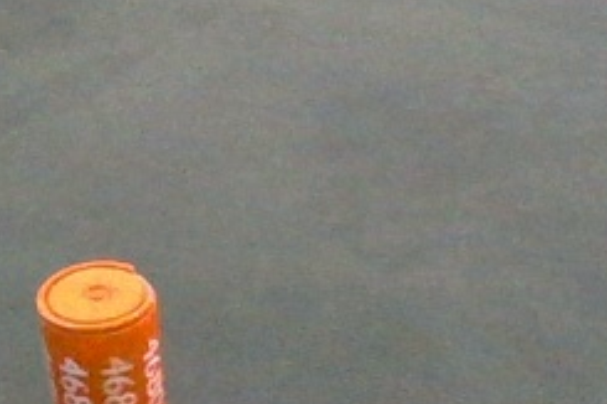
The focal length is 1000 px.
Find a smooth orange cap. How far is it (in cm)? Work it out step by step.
Pixel: (97, 296)
Edges: (38, 296), (152, 296)
Size in the image = 152 − 38 = 114 px
Physical size ≈ 4.4 cm
Distance = focal length × physical size / size in the image = 1000 × 4.4 / 114 = 38.6 cm
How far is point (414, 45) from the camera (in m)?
0.909
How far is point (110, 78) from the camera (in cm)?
82.0
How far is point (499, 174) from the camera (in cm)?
68.1
